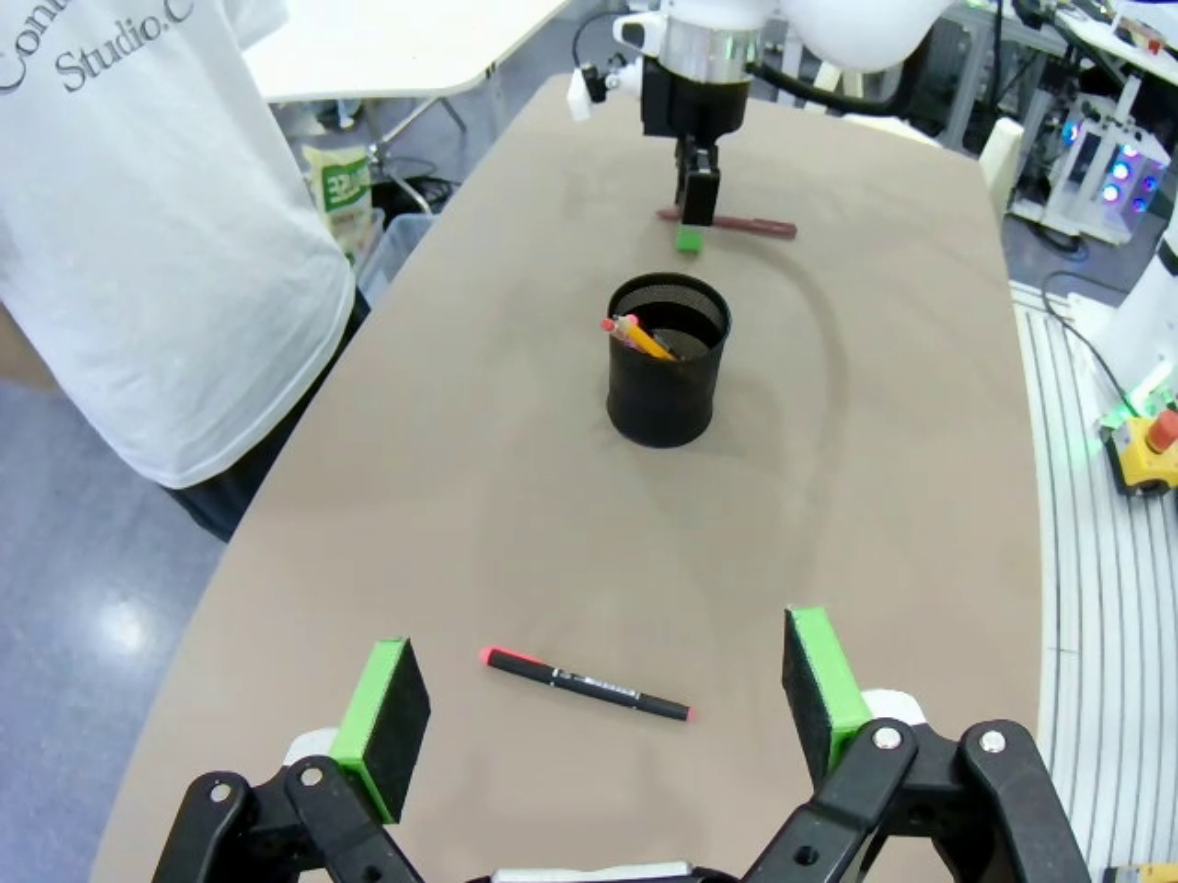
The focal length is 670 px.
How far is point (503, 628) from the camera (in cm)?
42.5
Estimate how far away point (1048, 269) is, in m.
1.970
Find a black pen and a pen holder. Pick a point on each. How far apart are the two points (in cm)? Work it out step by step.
Black pen: pixel (589, 683), depth ≈ 39.3 cm
Pen holder: pixel (665, 368), depth ≈ 42.3 cm
Difference across the image ≈ 20.1 cm
Depth difference = 42.3 − 39.3 = 3.0 cm
Total distance = √(difference across the image² + depth difference²) = √(20.1² + 3.0²) = 20.3 cm
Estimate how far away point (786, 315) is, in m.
0.569
